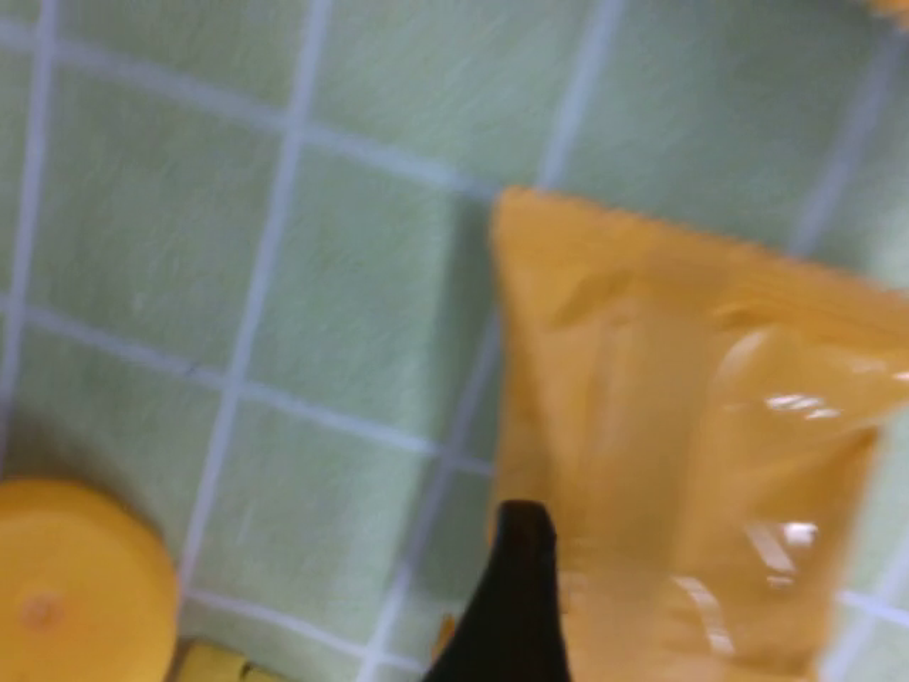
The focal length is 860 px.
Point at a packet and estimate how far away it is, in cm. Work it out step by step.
Location: (696, 428)
Endpoints: (502, 435), (879, 435)
Span in pixels = 879 - 502 = 377 px
Actual span: about 6.3 cm
Distance from the camera = focal length * actual span / span in pixels = 860 * 6.3 / 377 = 14.4 cm
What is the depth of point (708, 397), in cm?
14.5
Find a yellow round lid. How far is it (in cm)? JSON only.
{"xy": [71, 590], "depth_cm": 14.6}
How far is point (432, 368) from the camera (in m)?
0.159
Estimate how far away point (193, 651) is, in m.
0.174
